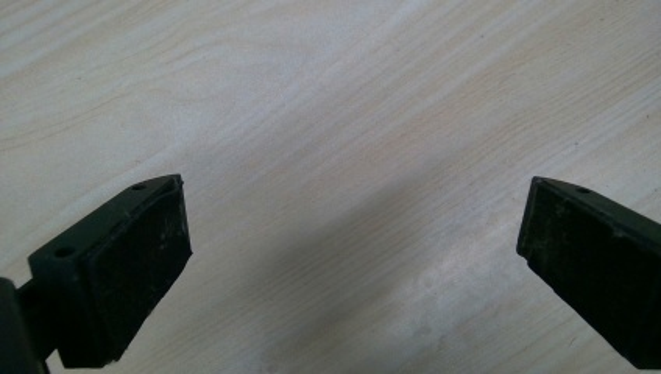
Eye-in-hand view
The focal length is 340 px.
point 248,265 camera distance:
5.3 inches.
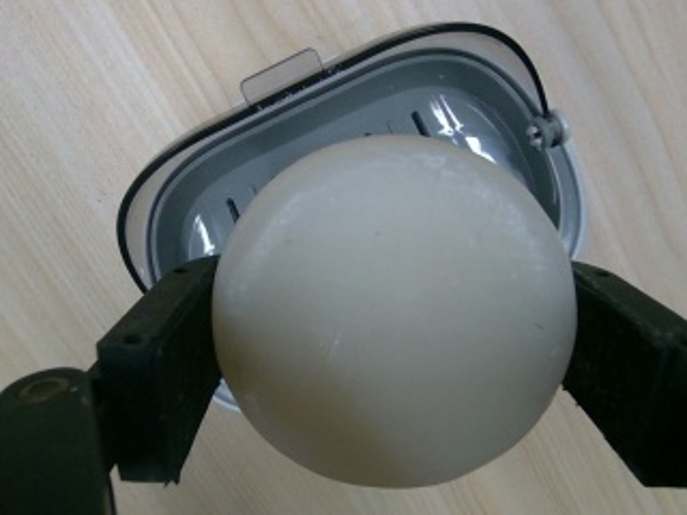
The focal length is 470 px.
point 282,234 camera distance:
3.0 inches.
